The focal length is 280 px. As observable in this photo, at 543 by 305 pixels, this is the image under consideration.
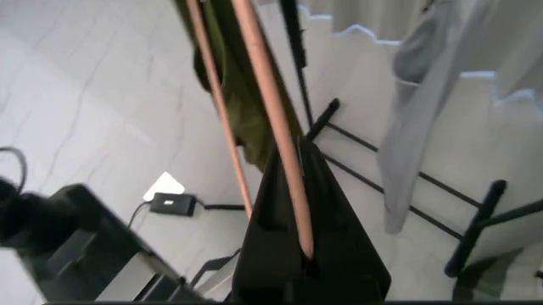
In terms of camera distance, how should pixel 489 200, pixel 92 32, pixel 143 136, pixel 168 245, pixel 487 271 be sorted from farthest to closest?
1. pixel 92 32
2. pixel 143 136
3. pixel 168 245
4. pixel 489 200
5. pixel 487 271

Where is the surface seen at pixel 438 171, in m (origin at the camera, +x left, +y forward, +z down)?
(-0.681, 1.099, 0.079)

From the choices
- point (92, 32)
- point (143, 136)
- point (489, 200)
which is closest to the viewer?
point (489, 200)

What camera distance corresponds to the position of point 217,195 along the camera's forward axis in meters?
1.265

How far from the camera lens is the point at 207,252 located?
45.79 inches

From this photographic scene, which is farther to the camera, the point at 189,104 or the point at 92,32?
the point at 92,32

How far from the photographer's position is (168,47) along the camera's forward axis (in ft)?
5.768

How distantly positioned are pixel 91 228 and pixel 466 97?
1443 mm

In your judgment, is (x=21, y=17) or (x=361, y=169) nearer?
(x=361, y=169)

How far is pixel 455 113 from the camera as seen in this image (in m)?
1.187

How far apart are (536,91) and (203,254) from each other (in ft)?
5.042

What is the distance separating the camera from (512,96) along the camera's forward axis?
1156 mm

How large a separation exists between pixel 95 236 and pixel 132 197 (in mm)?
988

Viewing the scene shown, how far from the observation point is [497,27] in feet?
3.195

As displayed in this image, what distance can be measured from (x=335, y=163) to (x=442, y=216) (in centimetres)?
45.4

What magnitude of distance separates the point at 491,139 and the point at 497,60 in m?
0.316

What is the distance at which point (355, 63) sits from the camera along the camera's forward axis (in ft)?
4.617

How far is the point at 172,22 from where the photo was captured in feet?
6.089

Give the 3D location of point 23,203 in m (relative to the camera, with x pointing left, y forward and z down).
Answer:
(0.364, 0.396, 0.077)

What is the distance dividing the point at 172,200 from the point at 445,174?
1.179 metres

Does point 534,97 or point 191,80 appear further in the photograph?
point 191,80

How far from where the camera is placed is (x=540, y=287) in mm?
536

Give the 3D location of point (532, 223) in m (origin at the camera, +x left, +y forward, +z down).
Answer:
(-0.930, 0.955, 0.254)
